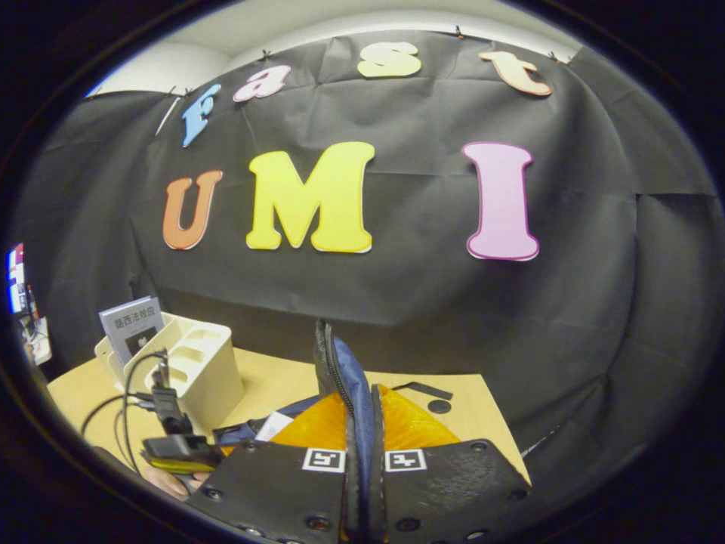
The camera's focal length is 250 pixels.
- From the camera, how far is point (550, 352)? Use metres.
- 0.47 metres.
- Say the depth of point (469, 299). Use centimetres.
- Close to 51 centimetres.
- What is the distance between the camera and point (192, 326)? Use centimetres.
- Roughly 46 centimetres.
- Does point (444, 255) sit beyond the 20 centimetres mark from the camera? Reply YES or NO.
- YES.
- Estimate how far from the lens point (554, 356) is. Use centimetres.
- That's 46 centimetres.
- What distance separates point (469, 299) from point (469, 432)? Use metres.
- About 0.34 metres.
